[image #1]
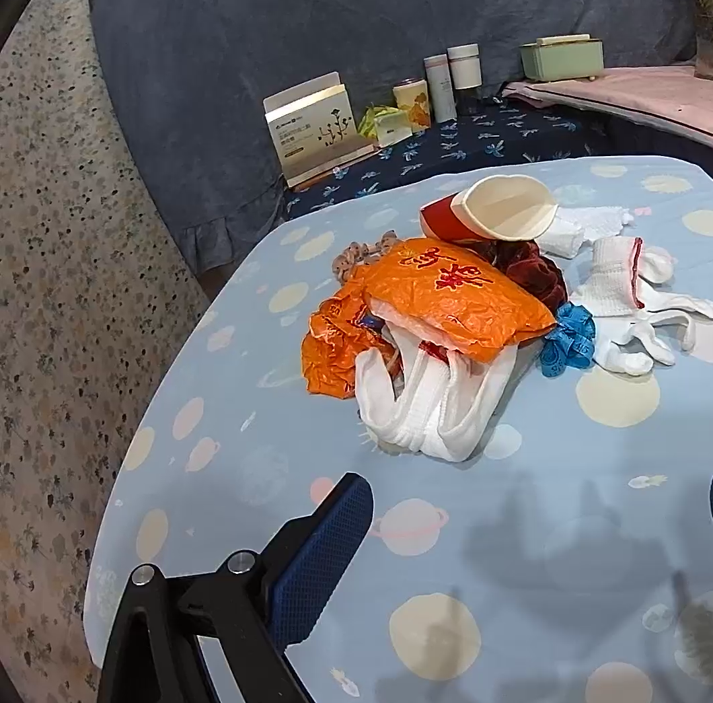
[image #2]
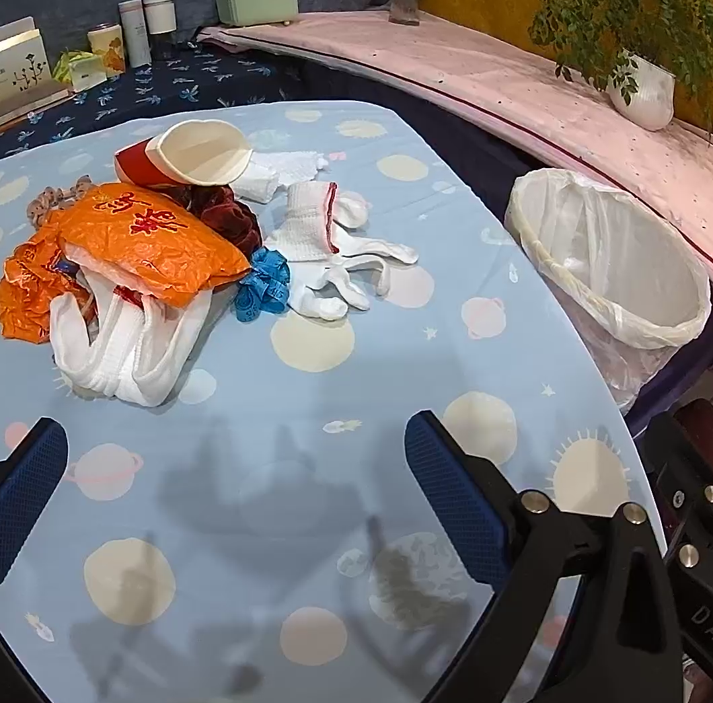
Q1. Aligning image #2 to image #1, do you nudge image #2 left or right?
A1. Right.

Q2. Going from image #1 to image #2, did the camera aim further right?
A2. Yes.

